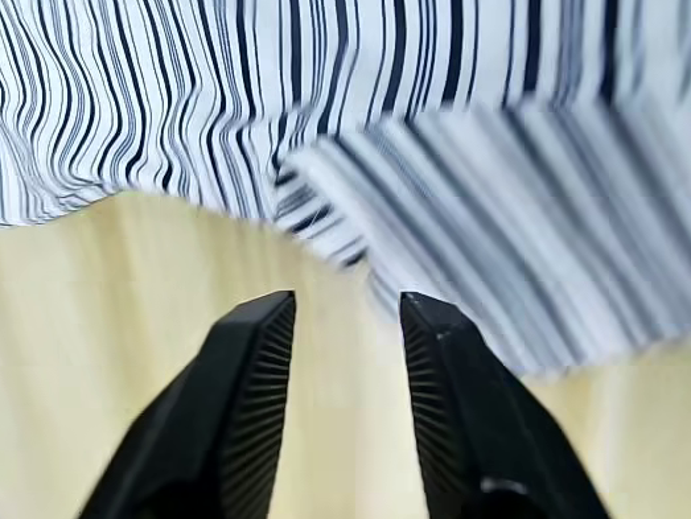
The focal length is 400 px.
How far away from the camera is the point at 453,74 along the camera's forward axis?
0.410 feet

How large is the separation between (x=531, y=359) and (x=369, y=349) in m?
0.06

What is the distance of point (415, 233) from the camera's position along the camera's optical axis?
0.448 ft

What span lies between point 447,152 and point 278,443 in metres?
0.10

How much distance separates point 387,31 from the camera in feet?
0.43

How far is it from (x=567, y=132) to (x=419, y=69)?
49mm

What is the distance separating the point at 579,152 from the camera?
0.378 feet

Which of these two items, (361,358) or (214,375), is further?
(361,358)

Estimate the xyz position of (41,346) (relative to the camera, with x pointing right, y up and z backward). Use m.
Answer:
(-0.201, -0.058, -0.270)

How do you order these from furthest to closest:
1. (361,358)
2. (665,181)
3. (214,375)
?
(361,358) > (665,181) > (214,375)

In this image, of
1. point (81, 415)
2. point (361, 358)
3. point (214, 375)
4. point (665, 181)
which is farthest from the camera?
point (81, 415)

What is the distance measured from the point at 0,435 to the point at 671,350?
0.44m

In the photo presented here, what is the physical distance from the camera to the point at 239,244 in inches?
7.00

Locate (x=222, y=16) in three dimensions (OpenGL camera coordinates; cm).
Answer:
(-4.6, 9.1, -15.9)

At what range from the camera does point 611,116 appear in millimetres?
111

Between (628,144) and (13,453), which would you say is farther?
(13,453)

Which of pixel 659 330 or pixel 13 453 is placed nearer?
pixel 659 330

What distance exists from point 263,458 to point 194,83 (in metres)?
0.16

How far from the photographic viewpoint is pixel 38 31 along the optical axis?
0.689 ft

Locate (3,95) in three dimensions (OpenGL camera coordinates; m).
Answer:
(-0.192, 0.092, -0.235)

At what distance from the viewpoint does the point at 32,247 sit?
253 mm

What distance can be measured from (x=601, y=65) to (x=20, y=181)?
292 millimetres

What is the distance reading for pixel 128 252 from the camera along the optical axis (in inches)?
8.37
